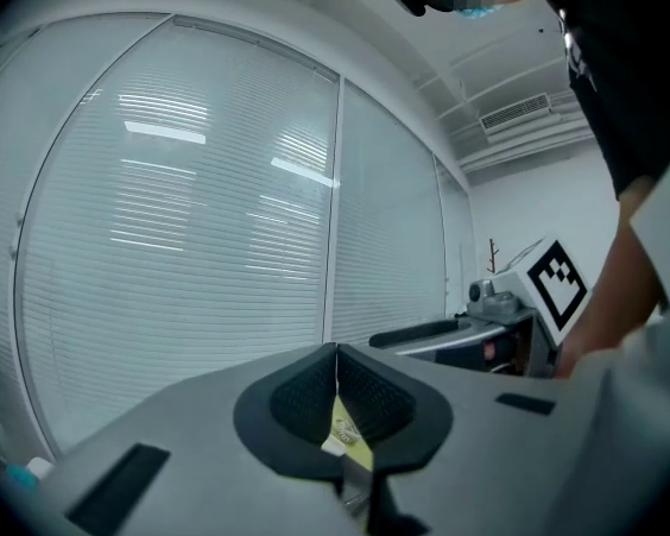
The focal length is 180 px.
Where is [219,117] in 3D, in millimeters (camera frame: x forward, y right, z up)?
(454, -423, 541)

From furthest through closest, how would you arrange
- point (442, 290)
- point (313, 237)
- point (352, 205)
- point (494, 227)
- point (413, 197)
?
point (494, 227), point (442, 290), point (413, 197), point (352, 205), point (313, 237)

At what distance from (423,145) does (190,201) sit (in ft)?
5.941

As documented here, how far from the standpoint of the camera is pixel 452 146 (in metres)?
1.944

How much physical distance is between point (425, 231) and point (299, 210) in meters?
0.949

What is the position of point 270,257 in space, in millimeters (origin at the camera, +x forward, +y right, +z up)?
(575, -215, 34)

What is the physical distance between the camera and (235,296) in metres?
0.508

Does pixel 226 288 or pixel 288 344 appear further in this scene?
pixel 288 344

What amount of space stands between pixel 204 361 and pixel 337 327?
1.593 ft

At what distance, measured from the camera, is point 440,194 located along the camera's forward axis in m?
1.418

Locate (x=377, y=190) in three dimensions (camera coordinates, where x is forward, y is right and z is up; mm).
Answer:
(894, 227, 413)

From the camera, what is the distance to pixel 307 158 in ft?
2.169

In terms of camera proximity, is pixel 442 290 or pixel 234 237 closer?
pixel 234 237

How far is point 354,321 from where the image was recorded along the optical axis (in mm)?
760

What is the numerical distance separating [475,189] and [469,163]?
0.429 meters

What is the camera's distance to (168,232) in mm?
396

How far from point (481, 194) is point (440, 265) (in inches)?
72.51

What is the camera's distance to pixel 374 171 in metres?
0.897

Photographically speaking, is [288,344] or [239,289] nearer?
[239,289]

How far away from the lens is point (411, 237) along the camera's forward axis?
41.71 inches

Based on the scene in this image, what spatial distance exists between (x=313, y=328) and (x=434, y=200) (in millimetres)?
1372

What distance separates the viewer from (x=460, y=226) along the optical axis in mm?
1692

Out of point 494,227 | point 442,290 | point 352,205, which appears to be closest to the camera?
point 352,205
